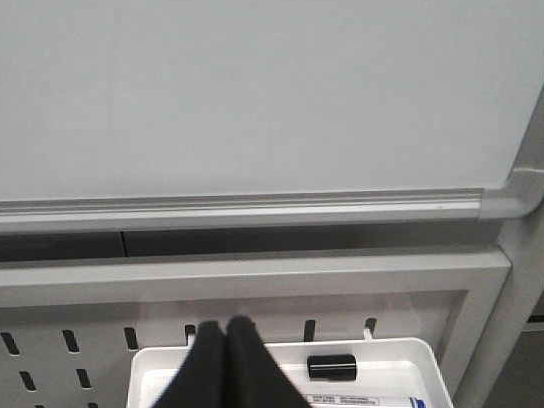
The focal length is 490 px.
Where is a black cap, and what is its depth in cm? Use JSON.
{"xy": [331, 367], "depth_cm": 34.2}
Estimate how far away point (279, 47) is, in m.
0.22
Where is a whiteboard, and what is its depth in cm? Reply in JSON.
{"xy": [133, 95], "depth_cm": 23.2}
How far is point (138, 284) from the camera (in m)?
0.31
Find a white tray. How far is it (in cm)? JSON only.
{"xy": [398, 367], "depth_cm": 35.2}
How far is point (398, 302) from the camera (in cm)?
33.4
